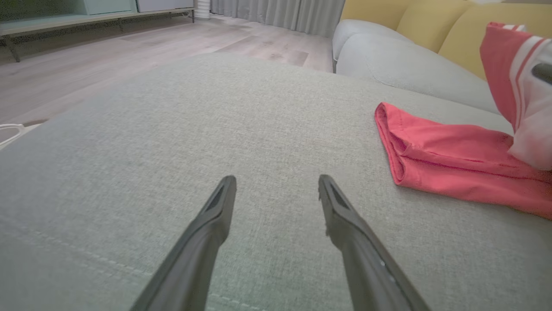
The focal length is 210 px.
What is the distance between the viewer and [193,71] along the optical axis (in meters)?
0.339

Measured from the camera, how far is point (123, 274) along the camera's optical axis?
13.3cm

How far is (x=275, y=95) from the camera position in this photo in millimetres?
289

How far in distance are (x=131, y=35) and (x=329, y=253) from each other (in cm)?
233.3

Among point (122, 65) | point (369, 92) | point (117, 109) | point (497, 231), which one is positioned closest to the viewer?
point (497, 231)

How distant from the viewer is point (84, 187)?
16.0 centimetres

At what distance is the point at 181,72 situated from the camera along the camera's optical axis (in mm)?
332

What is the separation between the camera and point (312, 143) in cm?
21.8

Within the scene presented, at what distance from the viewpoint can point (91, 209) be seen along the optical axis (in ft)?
0.496

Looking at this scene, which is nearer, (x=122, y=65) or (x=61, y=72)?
(x=61, y=72)

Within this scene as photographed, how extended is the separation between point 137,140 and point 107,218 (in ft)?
0.257

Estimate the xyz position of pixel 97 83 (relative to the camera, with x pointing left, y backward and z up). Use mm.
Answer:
(897, -1029, 409)

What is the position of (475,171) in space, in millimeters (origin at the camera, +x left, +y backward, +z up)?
(-197, -202, -7)

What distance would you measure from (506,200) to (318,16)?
3719mm

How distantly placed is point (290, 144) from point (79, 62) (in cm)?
163.4

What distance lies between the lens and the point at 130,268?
0.442ft

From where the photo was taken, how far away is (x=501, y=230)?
0.170 meters

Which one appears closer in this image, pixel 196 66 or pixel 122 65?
pixel 196 66

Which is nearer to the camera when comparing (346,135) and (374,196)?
(374,196)

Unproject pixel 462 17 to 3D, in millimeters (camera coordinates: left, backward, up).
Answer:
(-1124, -1202, 886)

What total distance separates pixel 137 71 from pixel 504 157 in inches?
60.54

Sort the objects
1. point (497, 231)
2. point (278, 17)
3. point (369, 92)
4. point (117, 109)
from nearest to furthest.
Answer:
point (497, 231) → point (117, 109) → point (369, 92) → point (278, 17)

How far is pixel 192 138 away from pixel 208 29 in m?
2.720
